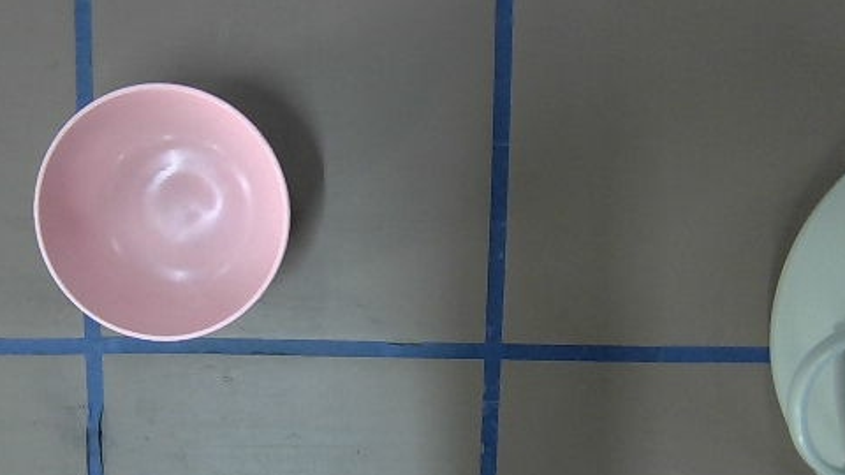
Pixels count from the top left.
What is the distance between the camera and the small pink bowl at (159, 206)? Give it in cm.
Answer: Roughly 47.2 cm.
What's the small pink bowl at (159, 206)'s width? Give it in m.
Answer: The small pink bowl at (159, 206): about 0.134 m.
